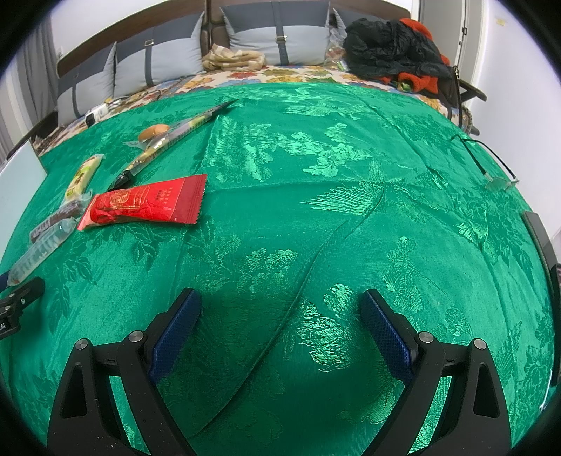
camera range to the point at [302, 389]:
8.7 cm
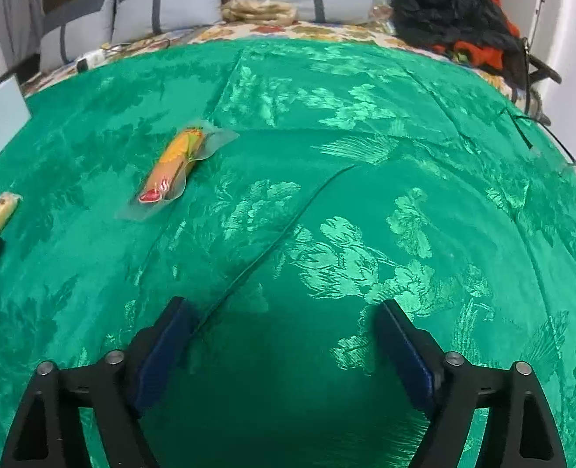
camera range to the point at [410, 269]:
13.3 cm
